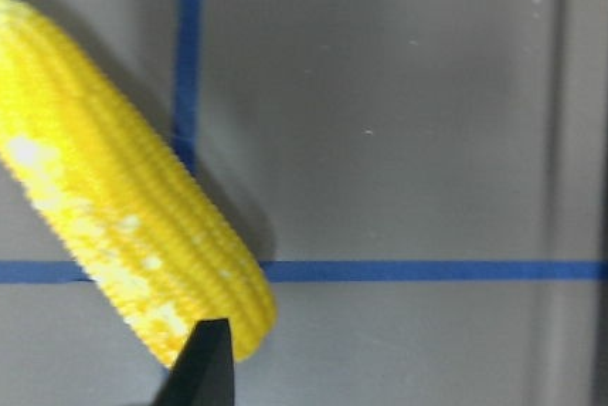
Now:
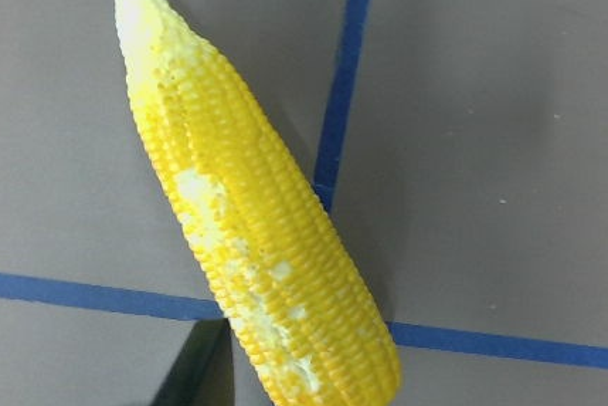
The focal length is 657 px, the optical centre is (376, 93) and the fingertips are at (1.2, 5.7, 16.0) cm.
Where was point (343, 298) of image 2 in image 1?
[201, 244]
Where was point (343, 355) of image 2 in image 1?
[206, 297]
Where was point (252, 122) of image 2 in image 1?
[80, 82]
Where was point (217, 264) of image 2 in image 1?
[65, 225]
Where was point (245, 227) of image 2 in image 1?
[85, 186]
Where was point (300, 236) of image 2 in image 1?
[145, 189]
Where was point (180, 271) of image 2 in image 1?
[45, 237]
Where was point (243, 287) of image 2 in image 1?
[94, 244]
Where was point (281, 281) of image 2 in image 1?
[130, 234]
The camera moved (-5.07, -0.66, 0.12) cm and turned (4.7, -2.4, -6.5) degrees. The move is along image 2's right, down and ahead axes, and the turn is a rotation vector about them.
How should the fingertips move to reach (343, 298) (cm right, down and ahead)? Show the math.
In image 1: (201, 244)
Lens distortion: small
Without the rotation = (201, 244) rotated by (-4.7, 2.4, 6.5) degrees = (208, 280)
Disparity in x = 208 - 343 = -135 px
Pixels from centre = 208 - 376 = -168 px
Depth = (focal length · move right - pixels from centre · move ahead) / disparity = (657 · (-5.07) - (-168) · 0.12) / (-135) = (-3330.99 - (-20.16)) / (-135) = -3310.83 / (-135) = 24.5 cm
Right of the camera = (x - centre x) · depth / focal length = (343 - 376) · 24.5 / 657 = -1.2 cm
Down from the camera = (y - centre y) · depth / focal length = (298 - 93) · 24.5 / 657 = 7.6 cm
From the fingertips = (right, down, depth) - fingertips = (-1.2, 7.6, 24.5) - (1.2, 5.7, 16.0) = (-2.4, 1.9, 8.5) cm
Between the fingers? no
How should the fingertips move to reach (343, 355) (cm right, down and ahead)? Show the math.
In image 1: (206, 297)
Lens distortion: small
Without the rotation = (206, 297) rotated by (-4.7, 2.4, 6.5) degrees = (205, 335)
Disparity in x = 205 - 343 = -138 px
Pixels from centre = 205 - 376 = -171 px
Depth = (focal length · move right - pixels from centre · move ahead) / disparity = (657 · (-5.07) - (-171) · 0.12) / (-138) = (-3330.99 - (-20.52)) / (-138) = -3310.47 / (-138) = 24.0 cm
Right of the camera = (x - centre x) · depth / focal length = (343 - 376) · 24.0 / 657 = -1.2 cm
Down from the camera = (y - centre y) · depth / focal length = (355 - 93) · 24.0 / 657 = 9.6 cm
From the fingertips = (right, down, depth) - fingertips = (-1.2, 9.6, 24.0) - (1.2, 5.7, 16.0) = (-2.4, 3.9, 8.0) cm
Between the fingers? no
